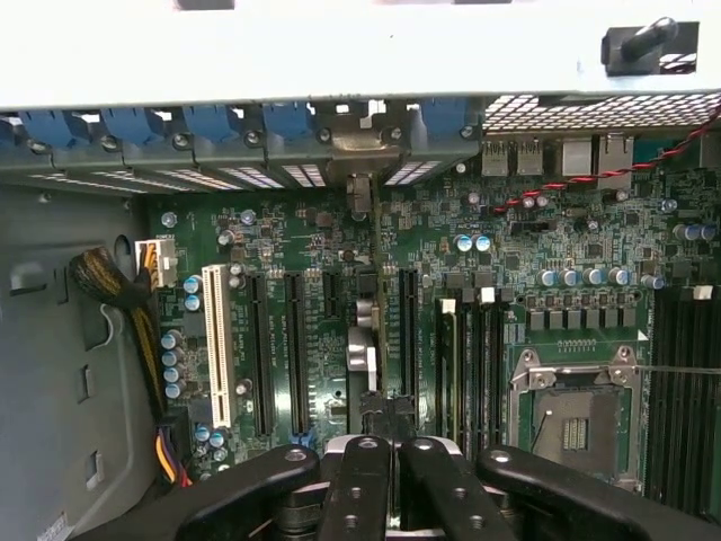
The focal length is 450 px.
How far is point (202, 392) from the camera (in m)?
0.245
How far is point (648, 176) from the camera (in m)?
0.240
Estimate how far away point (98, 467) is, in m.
0.191
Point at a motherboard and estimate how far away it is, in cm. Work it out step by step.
Position in the image: (507, 315)
Endpoints: (160, 322), (653, 327)
Size in pixels = sqrt((653 - 160)**2 + (327 - 322)**2) = 493 px
Real size ~ 27.5 cm
Distance = focal length * real size / size in pixels = 450 * 27.5 / 493 = 25.1 cm
